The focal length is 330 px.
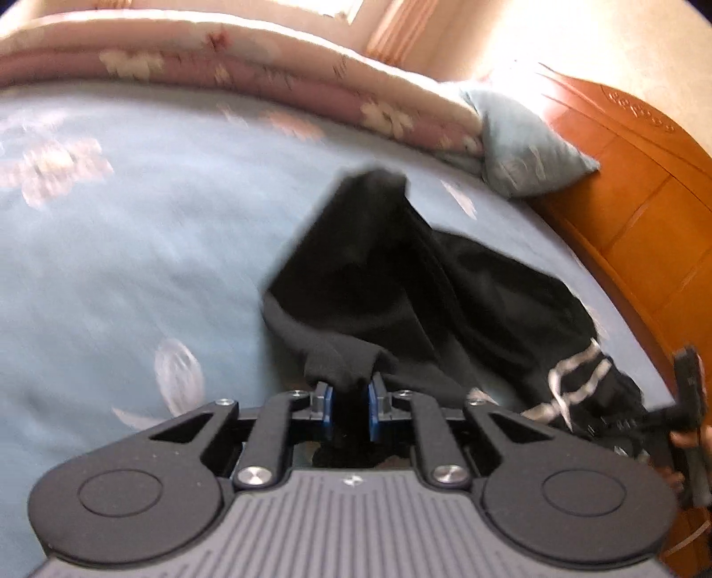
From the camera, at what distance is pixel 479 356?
0.31m

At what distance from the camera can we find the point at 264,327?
0.24 m

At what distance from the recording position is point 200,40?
21.13 inches

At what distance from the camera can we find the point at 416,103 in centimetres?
80.4

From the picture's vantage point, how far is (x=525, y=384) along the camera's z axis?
28.4 centimetres

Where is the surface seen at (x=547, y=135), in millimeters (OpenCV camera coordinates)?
(637, -535, 849)

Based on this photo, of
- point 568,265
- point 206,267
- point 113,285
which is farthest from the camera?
point 568,265

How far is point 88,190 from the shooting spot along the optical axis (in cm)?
25.5

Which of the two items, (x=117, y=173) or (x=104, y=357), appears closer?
(x=104, y=357)

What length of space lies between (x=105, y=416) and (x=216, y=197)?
25.9 cm

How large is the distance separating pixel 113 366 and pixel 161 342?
0.127 feet

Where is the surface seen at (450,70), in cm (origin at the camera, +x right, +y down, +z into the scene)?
(63.0, -146.7, 168.2)

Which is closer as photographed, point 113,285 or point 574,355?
point 113,285

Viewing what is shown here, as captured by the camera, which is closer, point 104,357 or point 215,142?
point 104,357

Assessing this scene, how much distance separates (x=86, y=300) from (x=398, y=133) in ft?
2.78

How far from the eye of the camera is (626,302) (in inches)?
27.37

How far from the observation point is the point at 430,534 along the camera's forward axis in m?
0.04

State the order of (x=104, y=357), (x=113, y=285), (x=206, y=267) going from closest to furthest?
(x=104, y=357) → (x=113, y=285) → (x=206, y=267)

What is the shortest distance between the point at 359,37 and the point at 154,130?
2.08 meters

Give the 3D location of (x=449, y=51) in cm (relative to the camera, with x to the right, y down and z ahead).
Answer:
(65.3, -165.8, 168.8)

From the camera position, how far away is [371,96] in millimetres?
760

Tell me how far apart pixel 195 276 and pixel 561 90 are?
57.90 inches

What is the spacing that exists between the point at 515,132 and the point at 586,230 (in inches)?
15.06
